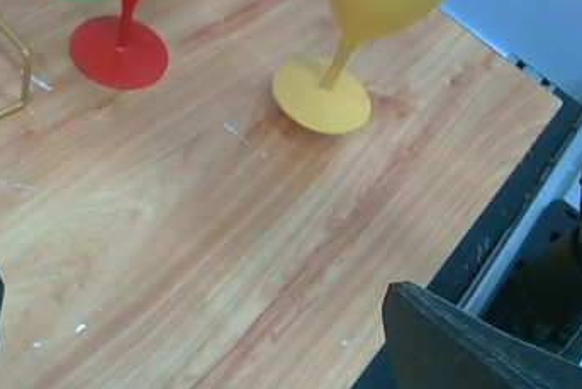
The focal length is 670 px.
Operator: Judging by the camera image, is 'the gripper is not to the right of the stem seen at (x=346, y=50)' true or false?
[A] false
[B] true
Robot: B
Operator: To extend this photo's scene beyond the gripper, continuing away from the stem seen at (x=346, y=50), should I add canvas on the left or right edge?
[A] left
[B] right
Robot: A
